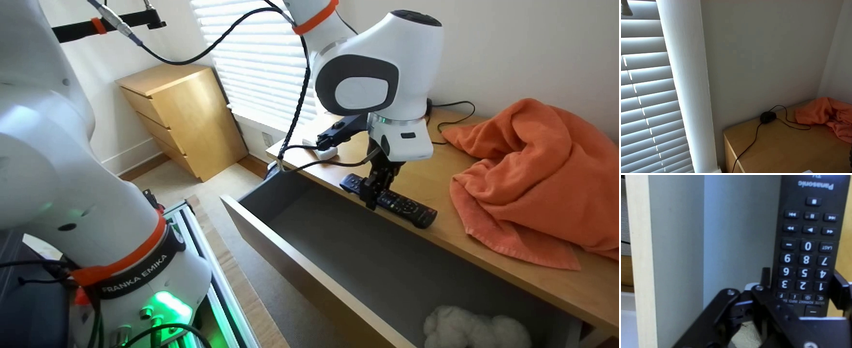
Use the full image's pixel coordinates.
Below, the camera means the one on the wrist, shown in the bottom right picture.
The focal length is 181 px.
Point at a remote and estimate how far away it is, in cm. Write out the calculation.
Position in the image: (809, 237)
Edges: (775, 238), (838, 245)
Span in the image = √((838 − 775)² + (245 − 238)²) = 63 px
Actual span ≈ 4.9 cm
Depth = focal length × actual span / span in the image = 181 × 4.9 / 63 = 14.1 cm
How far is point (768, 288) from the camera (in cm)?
13.0
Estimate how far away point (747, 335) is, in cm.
40.5
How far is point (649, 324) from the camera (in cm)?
25.6
